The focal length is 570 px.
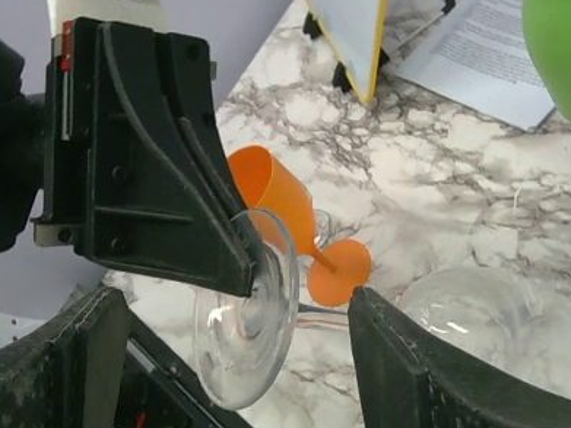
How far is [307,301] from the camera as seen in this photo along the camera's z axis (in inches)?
23.47

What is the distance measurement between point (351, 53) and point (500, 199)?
26.3 centimetres

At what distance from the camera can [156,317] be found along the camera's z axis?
2.416 ft

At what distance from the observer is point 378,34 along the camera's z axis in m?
0.591

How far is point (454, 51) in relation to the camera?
2.124ft

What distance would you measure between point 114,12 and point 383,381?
20.4 centimetres

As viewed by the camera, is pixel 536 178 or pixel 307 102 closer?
pixel 536 178

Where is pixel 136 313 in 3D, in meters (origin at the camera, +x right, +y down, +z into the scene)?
(-0.203, 0.135, 0.770)

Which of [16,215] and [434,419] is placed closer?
[434,419]

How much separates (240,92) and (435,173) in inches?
16.46

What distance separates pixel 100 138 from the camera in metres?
0.225

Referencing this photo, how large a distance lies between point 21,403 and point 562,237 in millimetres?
466

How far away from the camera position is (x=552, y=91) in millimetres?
283

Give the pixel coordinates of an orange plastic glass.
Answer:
[291,221]

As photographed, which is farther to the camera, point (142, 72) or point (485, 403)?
point (142, 72)

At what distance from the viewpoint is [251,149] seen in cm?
50.0

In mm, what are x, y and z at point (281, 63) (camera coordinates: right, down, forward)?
(-7, -227, 870)

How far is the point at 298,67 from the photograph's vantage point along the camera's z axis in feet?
2.743
